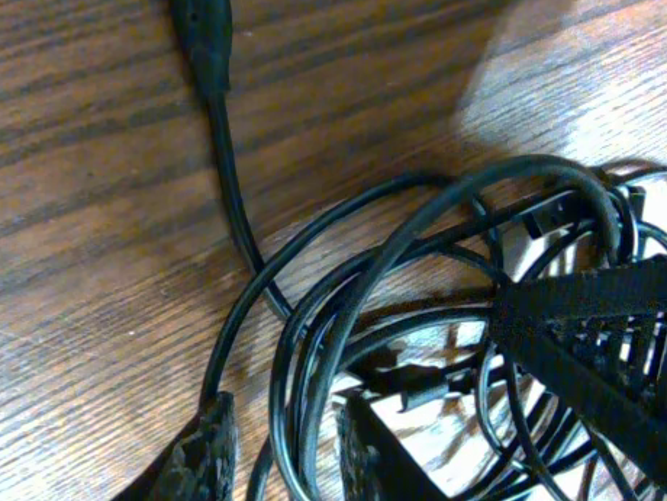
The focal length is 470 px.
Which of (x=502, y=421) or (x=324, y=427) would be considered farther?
(x=502, y=421)

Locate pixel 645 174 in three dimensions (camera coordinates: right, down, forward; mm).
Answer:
(100, -24, 157)

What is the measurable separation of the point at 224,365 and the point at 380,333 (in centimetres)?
4.1

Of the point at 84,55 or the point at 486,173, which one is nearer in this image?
the point at 84,55

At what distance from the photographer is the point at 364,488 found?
73 millimetres

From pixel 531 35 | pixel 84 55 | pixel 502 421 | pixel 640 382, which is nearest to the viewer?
pixel 84 55

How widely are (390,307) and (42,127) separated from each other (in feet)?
0.295

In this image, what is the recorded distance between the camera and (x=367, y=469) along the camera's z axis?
7.0cm

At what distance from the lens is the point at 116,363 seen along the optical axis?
0.098 meters

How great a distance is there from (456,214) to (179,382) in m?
0.082

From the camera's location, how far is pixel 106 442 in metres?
0.101

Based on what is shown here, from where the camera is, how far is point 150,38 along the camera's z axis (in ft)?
0.276

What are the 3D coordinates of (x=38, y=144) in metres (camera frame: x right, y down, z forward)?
(-0.053, -0.019, 0.080)

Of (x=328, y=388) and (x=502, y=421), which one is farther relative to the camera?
(x=502, y=421)

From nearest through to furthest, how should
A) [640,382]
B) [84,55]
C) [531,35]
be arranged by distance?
1. [84,55]
2. [640,382]
3. [531,35]

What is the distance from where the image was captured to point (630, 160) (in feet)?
0.514

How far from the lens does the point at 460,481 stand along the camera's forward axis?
164 mm

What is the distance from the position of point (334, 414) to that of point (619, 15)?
13.6 cm

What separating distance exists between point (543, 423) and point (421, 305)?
7.0 centimetres

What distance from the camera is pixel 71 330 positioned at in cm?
9.1

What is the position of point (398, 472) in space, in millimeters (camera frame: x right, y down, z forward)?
(9, 30, 65)

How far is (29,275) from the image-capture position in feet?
0.279

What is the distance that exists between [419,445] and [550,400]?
4.8cm
